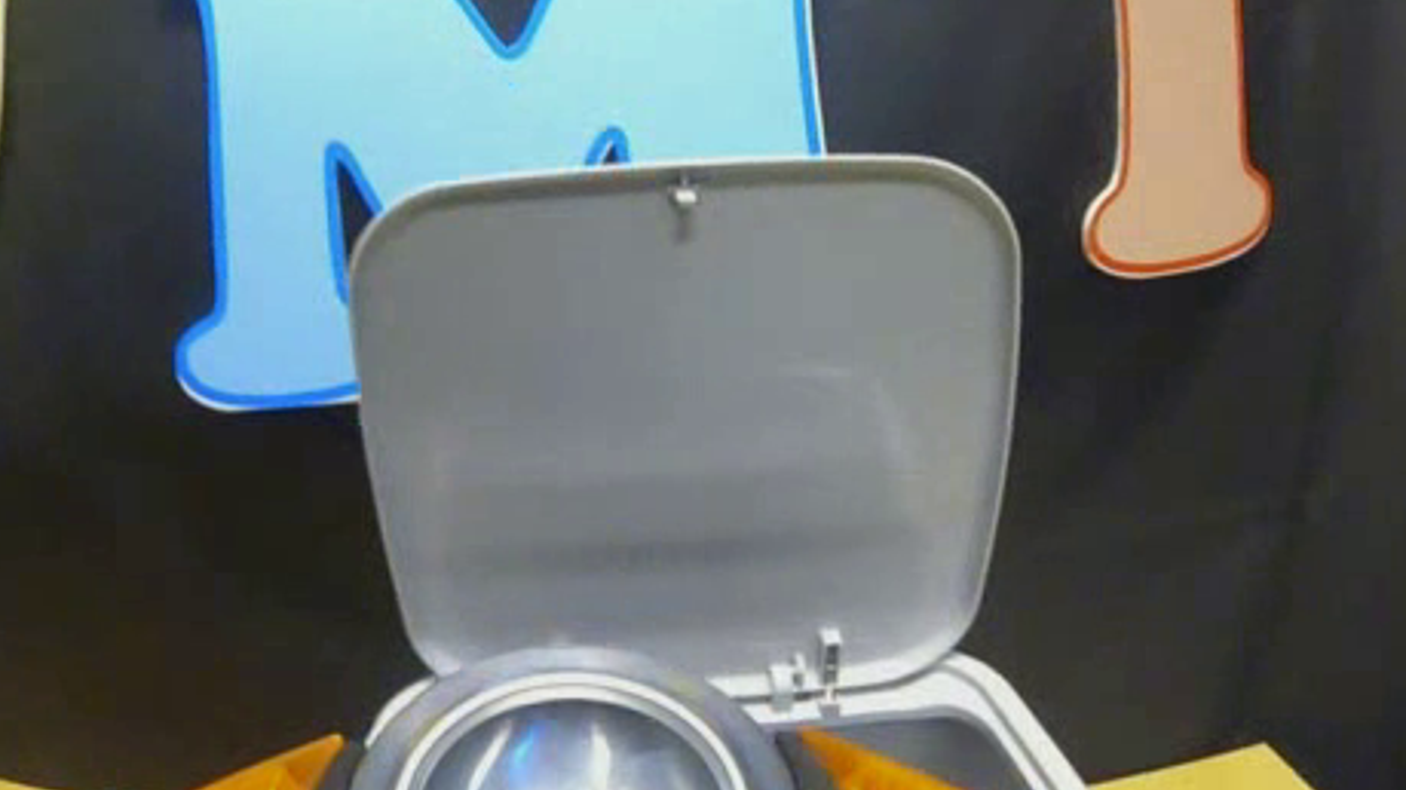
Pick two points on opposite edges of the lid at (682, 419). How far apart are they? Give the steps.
Actual size ≈ 18.6 cm
Opposite edges: (362, 419), (1009, 419)
Apparent size = 1009 - 362 = 647 px
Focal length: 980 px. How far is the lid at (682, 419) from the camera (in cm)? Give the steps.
Depth = focal length * actual size / apparent size = 980 * 18.6 / 647 = 28.2 cm
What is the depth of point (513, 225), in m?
0.253
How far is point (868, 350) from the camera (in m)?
0.255
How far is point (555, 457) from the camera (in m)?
0.275
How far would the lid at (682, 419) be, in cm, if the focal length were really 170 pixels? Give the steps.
Depth = focal length * actual size / apparent size = 170 * 18.6 / 647 = 4.9 cm
